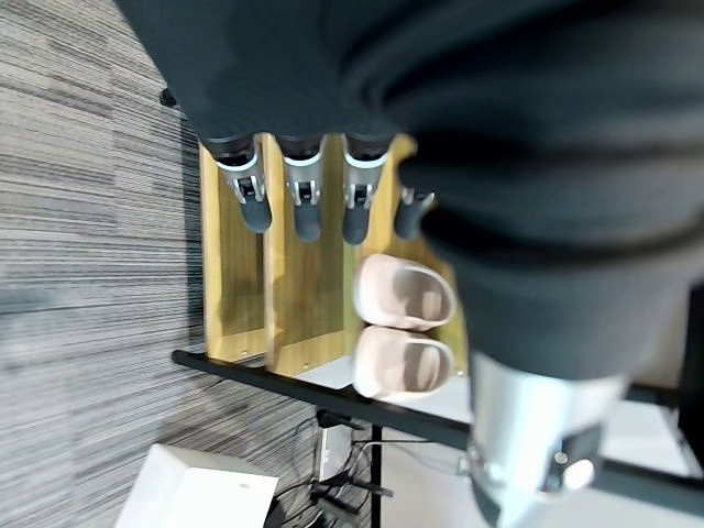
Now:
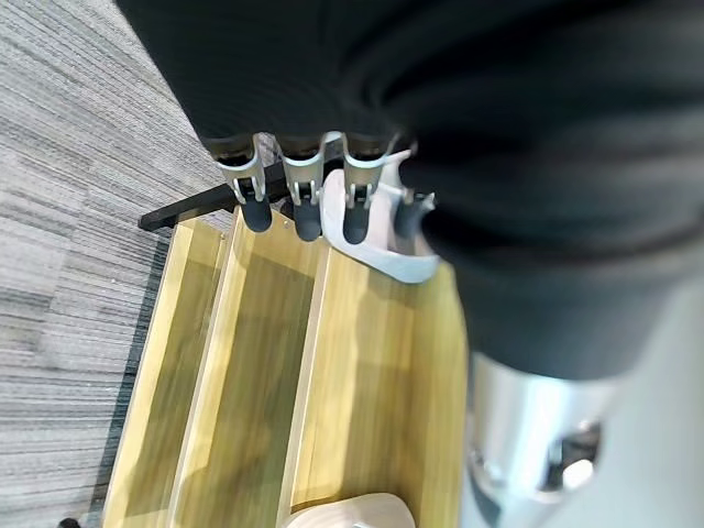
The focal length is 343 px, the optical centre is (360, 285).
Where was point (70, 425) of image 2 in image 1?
[159, 281]
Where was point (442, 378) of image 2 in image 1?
hidden
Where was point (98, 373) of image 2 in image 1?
[167, 240]
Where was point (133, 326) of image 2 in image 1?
[181, 199]
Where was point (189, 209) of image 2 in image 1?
hidden
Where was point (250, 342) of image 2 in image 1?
hidden
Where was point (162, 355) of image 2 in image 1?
[218, 217]
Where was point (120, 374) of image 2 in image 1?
[183, 241]
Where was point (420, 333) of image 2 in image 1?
hidden
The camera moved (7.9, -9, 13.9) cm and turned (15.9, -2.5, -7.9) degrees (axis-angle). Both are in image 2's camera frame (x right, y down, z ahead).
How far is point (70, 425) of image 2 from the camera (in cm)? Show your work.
Same point in image 1: (159, 281)
Lens distortion: small
Without the rotation = (159, 281) rotated by (-15.9, 2.5, 7.9) degrees = (170, 350)
Shift in x = 170 − 70 = 100 px
Pixels from centre = 170 − 360 = -190 px
Depth = (focal length × move right − pixels from centre × move ahead) ÷ shift = (343 × 7.9 − (-190) × 13.9) ÷ 100 = (2709.7 − (-2641)) ÷ 100 = 5350.7 ÷ 100 = 53.5 cm
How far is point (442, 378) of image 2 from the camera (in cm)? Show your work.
Same point in image 1: hidden, so can't triangulate
Depth ≈ 44.7 cm
